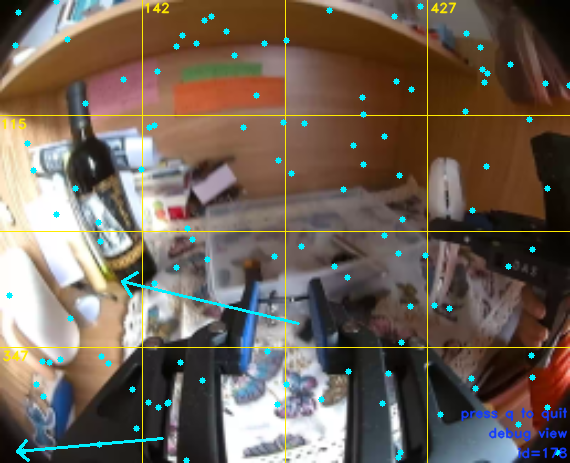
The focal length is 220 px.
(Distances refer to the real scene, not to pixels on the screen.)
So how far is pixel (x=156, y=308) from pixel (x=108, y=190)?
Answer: 15.5 cm.
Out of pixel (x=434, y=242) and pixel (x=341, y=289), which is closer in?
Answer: Pixel (x=341, y=289).
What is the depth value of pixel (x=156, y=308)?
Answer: 23.0 cm.
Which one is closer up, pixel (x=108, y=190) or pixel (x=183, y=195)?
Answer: Pixel (x=108, y=190).
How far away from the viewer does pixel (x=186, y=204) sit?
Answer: 31.8 cm.
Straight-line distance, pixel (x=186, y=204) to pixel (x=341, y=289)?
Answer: 25.5 cm.
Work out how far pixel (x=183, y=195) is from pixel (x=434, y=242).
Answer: 44.4 cm.
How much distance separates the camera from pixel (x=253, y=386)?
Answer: 16.6 cm.
